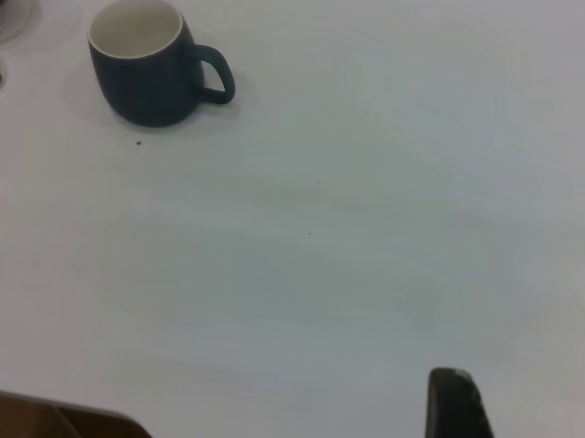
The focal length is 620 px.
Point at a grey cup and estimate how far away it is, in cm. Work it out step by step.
Location: (143, 80)
Edge pixels: (98, 81), (194, 42)
Size in pixels = sqrt((194 - 98)^2 + (81 - 42)^2) = 104 px
Physical size: about 9.2 cm
Distance from the camera = focal length * physical size / size in pixels = 620 * 9.2 / 104 = 54.8 cm
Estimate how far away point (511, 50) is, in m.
0.63
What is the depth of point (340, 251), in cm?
52.0
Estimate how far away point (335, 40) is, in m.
0.64
